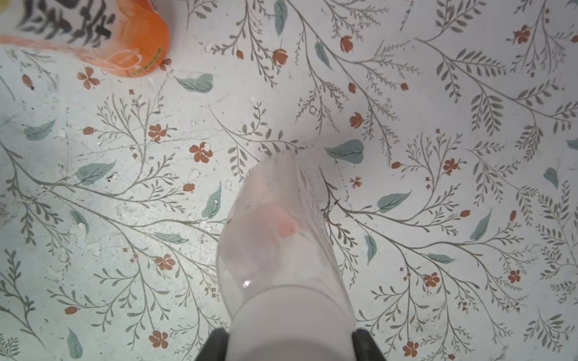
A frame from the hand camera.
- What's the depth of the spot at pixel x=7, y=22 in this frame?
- about 91 millimeters
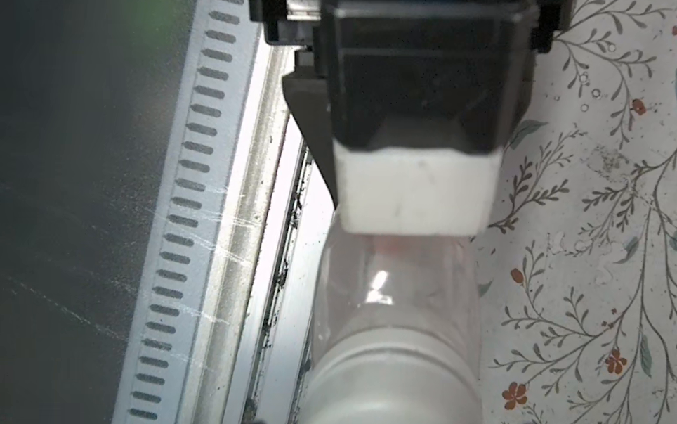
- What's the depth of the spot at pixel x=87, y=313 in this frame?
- about 327 millimeters
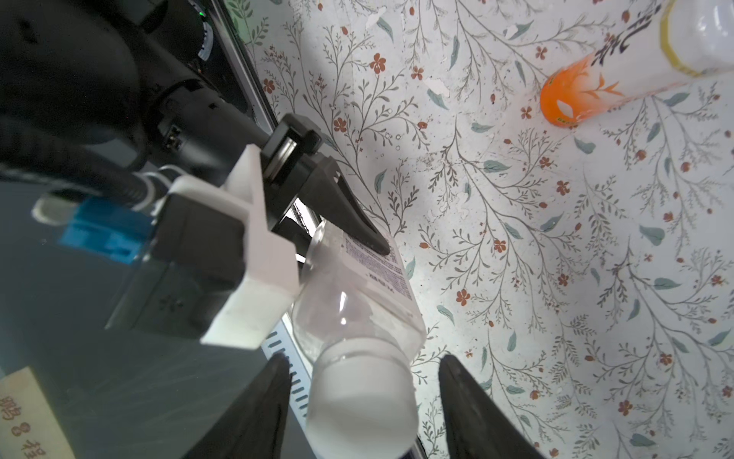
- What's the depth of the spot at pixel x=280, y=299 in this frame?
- about 85 millimeters
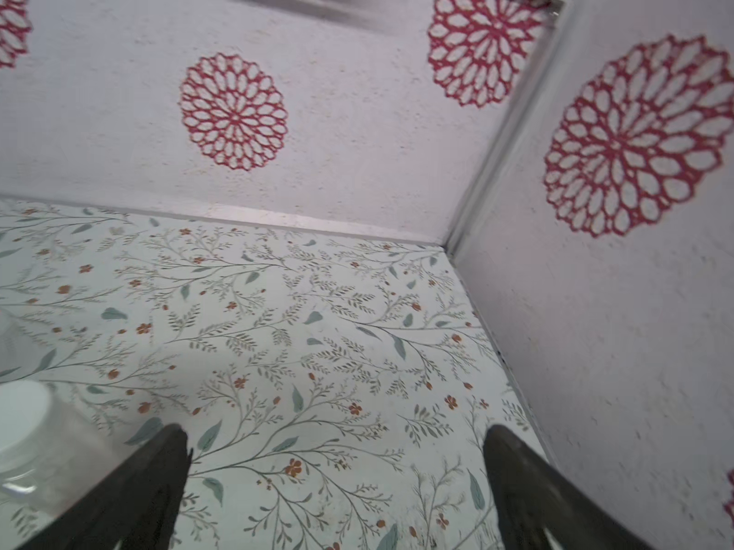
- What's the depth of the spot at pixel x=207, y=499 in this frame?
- about 272 millimeters
